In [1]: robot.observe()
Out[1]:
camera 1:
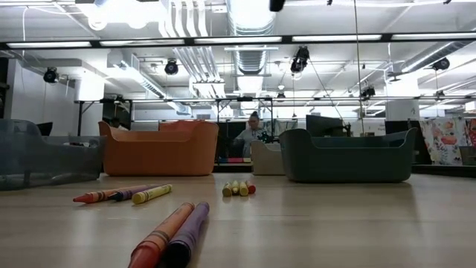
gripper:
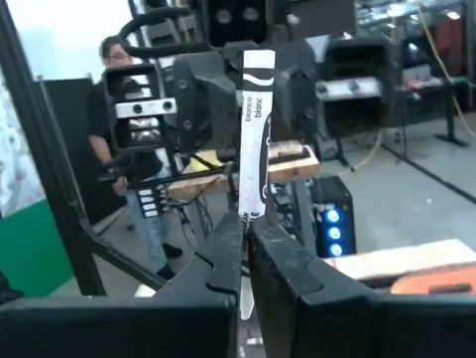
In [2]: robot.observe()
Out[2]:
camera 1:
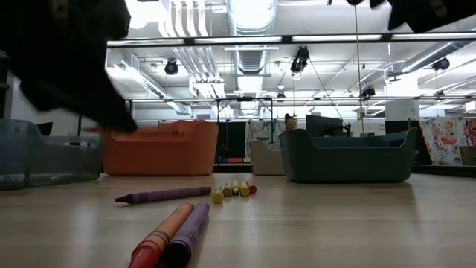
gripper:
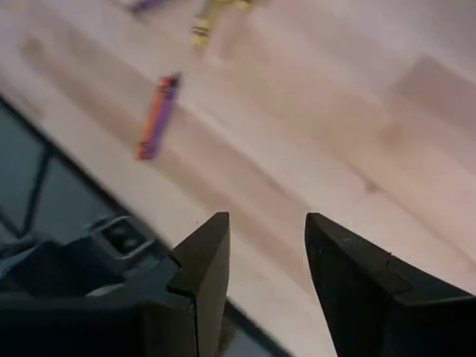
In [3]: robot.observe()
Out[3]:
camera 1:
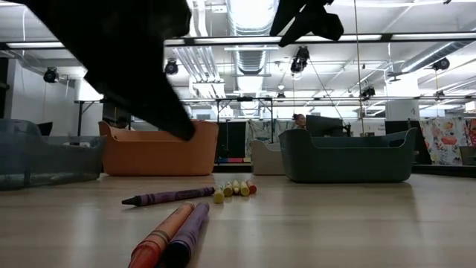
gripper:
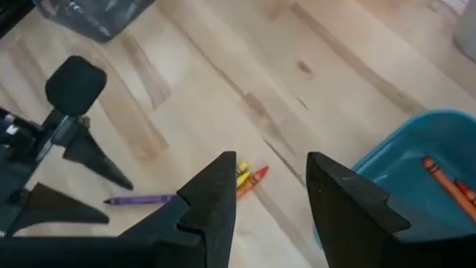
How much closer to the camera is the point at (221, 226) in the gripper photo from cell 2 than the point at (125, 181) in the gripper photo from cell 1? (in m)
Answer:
1.75 metres
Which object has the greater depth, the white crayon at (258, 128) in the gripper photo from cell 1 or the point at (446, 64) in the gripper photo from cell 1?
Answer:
the point at (446, 64) in the gripper photo from cell 1
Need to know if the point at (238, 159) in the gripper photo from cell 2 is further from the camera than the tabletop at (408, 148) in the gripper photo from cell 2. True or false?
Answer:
true
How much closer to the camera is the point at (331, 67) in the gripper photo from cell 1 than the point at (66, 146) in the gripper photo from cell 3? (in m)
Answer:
0.06 metres
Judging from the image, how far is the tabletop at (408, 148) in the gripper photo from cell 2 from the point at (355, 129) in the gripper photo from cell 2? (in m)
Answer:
0.04 metres
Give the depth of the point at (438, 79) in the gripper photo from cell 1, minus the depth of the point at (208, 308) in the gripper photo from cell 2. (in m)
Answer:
3.98 metres
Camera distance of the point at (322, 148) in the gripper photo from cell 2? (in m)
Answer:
0.25 metres
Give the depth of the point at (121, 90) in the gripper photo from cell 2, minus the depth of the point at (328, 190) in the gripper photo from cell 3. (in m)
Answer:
0.24 metres
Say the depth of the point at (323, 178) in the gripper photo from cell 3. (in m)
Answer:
0.09 metres
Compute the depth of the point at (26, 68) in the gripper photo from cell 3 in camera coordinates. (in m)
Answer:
0.47 metres
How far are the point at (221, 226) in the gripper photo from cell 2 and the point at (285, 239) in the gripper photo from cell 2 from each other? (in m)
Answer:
0.20 metres
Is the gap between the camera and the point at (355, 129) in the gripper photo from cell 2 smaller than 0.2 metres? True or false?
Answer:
false
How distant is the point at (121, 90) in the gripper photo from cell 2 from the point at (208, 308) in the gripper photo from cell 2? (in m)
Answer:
0.31 metres
